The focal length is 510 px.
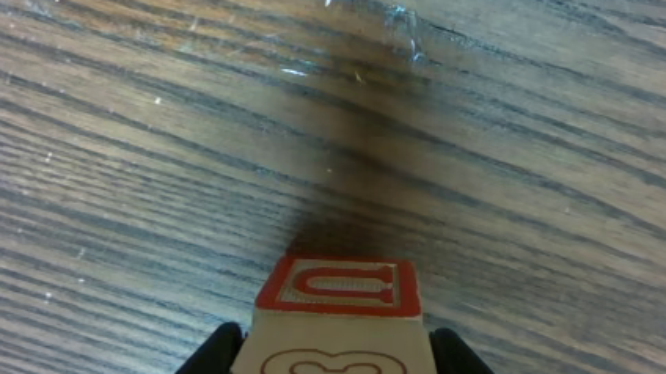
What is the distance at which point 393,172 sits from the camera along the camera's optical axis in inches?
4.45

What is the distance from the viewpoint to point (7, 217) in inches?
4.85

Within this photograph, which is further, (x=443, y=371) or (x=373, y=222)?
(x=373, y=222)

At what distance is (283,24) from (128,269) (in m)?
0.068

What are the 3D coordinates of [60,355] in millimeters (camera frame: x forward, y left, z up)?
(129, 67, -42)

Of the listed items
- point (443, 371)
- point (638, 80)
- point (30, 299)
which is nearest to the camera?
point (443, 371)

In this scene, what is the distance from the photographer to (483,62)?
10.7 cm

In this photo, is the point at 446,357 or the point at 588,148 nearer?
the point at 446,357

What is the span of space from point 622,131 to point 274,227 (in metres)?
0.080

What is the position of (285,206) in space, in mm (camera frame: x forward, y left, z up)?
(117, 11, -4)

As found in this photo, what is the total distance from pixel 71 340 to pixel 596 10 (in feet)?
0.468

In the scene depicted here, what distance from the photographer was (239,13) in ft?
0.359

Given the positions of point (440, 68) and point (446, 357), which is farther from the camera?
point (440, 68)

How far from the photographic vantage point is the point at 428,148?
111mm

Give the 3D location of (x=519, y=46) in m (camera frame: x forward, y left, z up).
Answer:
(0.106, -0.040, 0.030)

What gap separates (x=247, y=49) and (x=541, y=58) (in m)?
0.063

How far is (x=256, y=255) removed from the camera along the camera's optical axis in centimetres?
12.0

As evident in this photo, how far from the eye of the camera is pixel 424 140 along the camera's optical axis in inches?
4.38

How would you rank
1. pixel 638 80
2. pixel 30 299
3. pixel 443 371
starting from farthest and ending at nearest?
pixel 30 299 → pixel 638 80 → pixel 443 371

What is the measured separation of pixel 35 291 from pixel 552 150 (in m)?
0.126

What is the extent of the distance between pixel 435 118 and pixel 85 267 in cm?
8.9

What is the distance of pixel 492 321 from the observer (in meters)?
0.118

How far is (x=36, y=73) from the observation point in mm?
116
